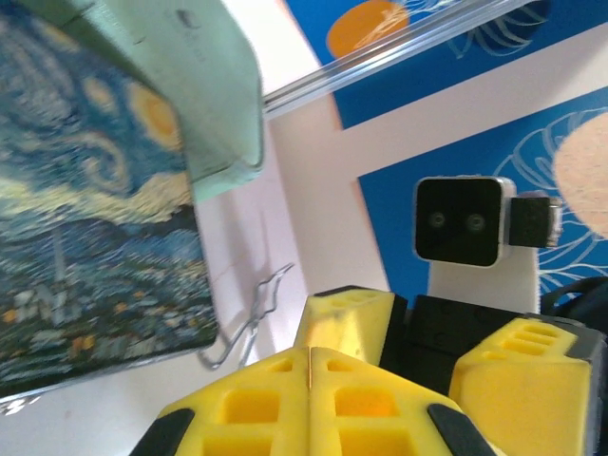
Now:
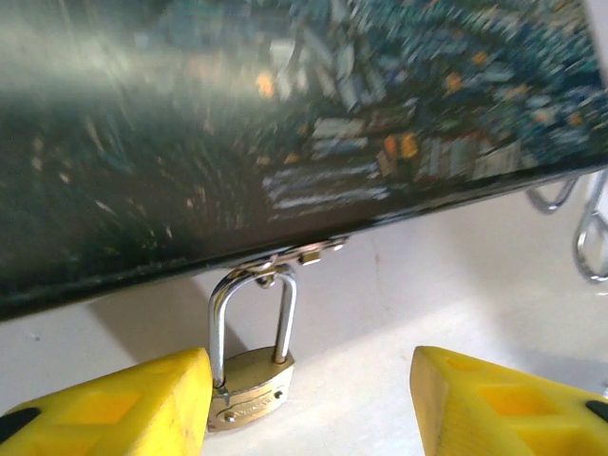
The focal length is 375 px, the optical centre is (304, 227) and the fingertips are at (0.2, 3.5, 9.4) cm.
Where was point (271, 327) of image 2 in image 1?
out of view
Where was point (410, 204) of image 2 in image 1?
[83, 374]
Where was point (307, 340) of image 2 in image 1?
out of view
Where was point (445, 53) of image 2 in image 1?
[118, 293]
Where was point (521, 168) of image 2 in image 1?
[154, 350]
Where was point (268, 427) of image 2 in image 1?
out of view
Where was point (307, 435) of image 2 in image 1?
out of view
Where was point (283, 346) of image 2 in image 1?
out of view
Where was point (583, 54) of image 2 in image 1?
[201, 288]
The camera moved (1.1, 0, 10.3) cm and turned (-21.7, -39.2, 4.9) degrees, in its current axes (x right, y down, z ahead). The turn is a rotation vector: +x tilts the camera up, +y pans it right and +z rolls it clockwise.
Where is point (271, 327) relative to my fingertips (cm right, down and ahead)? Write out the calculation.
Match in image 1: out of view, so can't triangulate
Depth by eye ≈ 14.8 cm
Right of the camera = (x - centre x) * depth / focal length = (271 - 304) * 14.8 / 375 = -1.3 cm
Down from the camera = (y - centre y) * depth / focal length = (327 - 227) * 14.8 / 375 = 3.9 cm
Offset = (right, down, depth) - fingertips = (-1.3, 3.9, 14.8) - (0.2, 3.5, 9.4) = (-1.5, 0.4, 5.4) cm
Between the fingers? no
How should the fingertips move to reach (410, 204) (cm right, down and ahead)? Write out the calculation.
Match in image 1: (83, 374)
Lens distortion: small
Without the rotation = (83, 374) rotated by (21.7, 39.2, -4.9) degrees = (373, 217)
Disparity in x = 373 - 410 = -37 px
Pixels from centre = 373 - 304 = 69 px
Depth = (focal length * move right - pixels from centre * move ahead) / disparity = (375 * 1.1 - 69 * 10.3) / (-37) = (412.5 - 710.7) / (-37) = -298.2 / (-37) = 8.1 cm
Right of the camera = (x - centre x) * depth / focal length = (410 - 304) * 8.1 / 375 = 2.3 cm
Down from the camera = (y - centre y) * depth / focal length = (204 - 227) * 8.1 / 375 = -0.5 cm
Offset = (right, down, depth) - fingertips = (2.3, -0.5, 8.1) - (0.2, 3.5, 9.4) = (2.1, -4.0, -1.3) cm
Between the fingers? no
